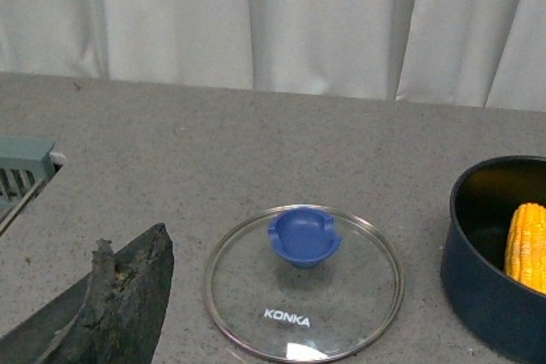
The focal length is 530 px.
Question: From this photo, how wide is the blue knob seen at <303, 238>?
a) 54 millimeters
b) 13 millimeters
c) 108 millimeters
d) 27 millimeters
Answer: a

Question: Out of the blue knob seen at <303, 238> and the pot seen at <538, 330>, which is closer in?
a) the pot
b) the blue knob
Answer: a

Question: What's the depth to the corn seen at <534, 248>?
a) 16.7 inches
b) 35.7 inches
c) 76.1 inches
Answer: a

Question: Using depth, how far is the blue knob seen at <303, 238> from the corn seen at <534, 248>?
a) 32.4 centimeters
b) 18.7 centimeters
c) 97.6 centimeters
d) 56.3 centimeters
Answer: b

